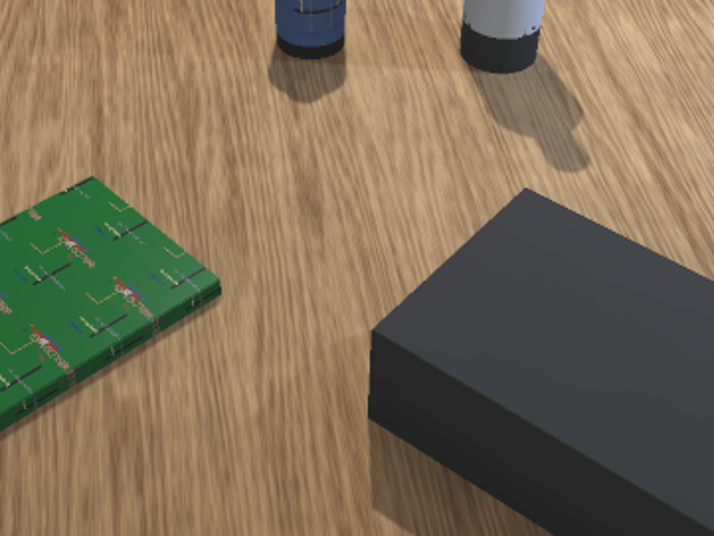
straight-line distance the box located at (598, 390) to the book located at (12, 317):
0.426 meters
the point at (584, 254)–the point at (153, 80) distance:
0.482 meters
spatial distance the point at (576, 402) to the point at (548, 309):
0.080 meters
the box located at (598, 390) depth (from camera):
0.772 meters
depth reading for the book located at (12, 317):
0.909 meters
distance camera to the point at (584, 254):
0.861 meters
